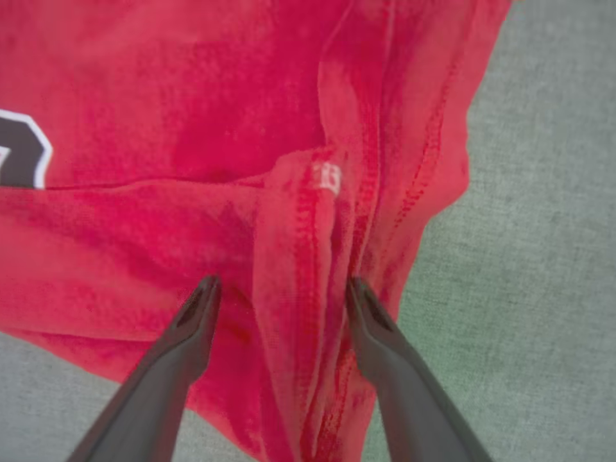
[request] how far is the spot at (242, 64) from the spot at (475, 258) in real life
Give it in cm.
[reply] roughly 10.1 cm
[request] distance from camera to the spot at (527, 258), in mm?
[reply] roughly 116 mm
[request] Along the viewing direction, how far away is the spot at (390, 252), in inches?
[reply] roughly 4.1 in
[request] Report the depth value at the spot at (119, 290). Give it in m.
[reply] roughly 0.102 m
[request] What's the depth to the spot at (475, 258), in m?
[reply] roughly 0.115 m
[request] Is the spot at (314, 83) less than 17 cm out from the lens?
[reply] yes
